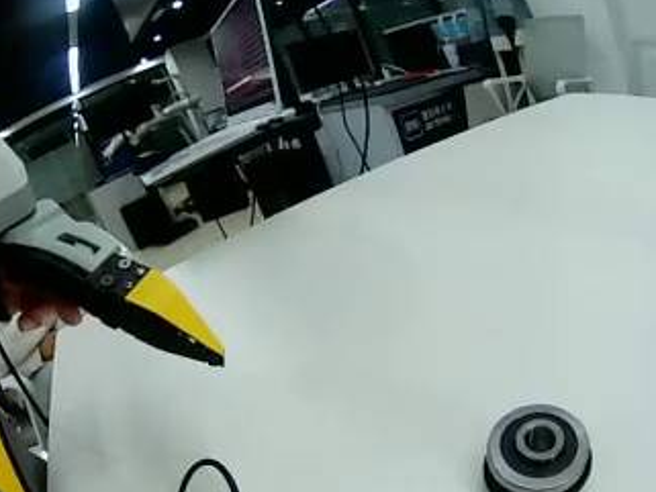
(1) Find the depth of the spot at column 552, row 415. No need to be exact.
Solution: roughly 143 mm
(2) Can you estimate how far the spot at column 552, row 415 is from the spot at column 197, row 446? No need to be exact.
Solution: roughly 179 mm
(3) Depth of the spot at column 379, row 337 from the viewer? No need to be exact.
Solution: roughly 259 mm
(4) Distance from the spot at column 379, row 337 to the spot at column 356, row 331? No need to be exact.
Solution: roughly 18 mm
